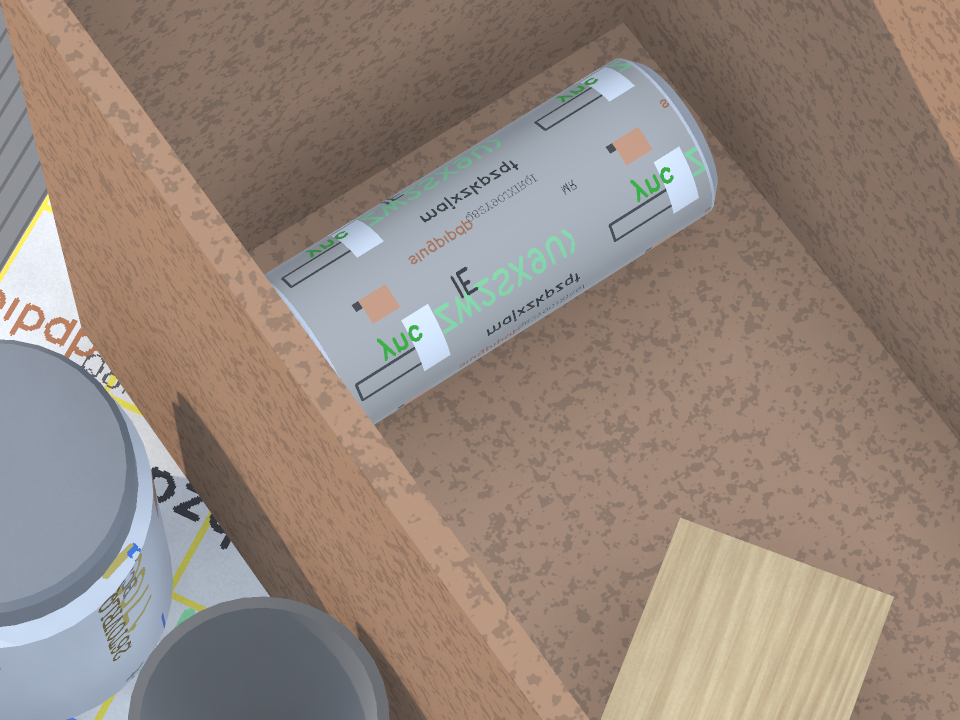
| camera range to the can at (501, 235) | 0.943 meters |
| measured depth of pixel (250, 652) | 0.871 meters |
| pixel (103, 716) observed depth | 0.943 meters |
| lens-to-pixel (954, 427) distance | 0.972 meters |
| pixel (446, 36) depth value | 0.958 meters |
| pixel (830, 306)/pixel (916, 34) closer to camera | Pixel (916, 34) |
